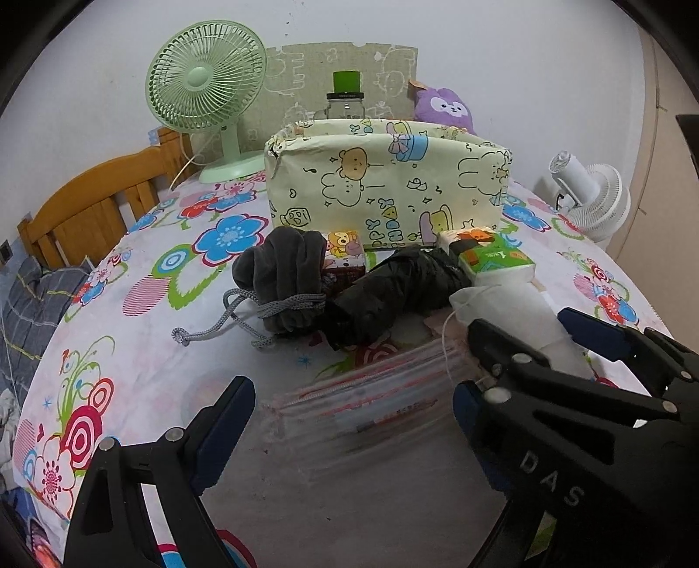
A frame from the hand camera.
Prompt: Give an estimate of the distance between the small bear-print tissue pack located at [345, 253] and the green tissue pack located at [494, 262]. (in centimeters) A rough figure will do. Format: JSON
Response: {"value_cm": 10}

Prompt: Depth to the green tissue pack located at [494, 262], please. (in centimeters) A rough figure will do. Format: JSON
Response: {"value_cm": 16}

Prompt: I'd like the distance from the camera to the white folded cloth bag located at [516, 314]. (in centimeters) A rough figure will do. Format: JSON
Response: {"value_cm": 12}

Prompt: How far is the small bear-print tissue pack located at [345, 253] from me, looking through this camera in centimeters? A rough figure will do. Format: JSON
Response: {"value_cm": 18}

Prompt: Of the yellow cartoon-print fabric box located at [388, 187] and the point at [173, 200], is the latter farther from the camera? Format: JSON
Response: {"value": true}

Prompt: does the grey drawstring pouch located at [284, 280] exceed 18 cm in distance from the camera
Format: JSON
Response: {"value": false}

